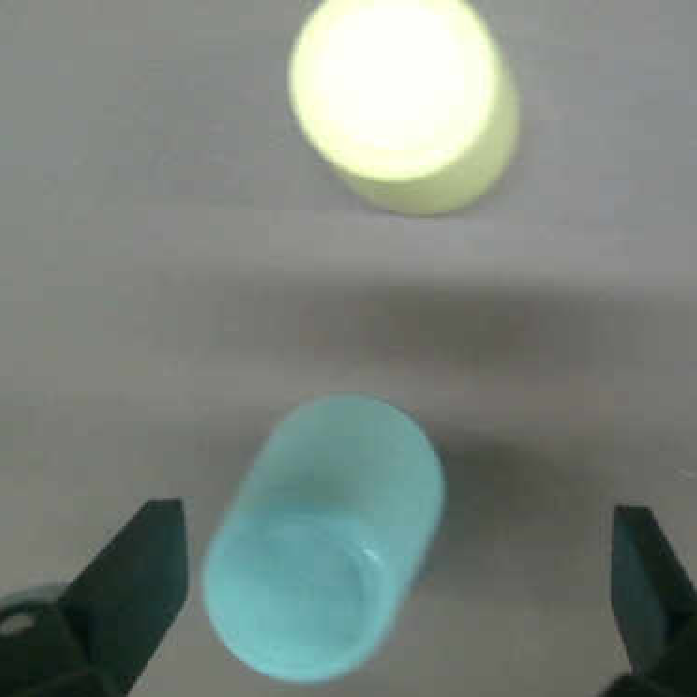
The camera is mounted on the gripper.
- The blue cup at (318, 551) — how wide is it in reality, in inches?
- My estimate is 2.4 inches.
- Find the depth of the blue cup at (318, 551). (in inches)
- I'd estimate 8.0 inches.
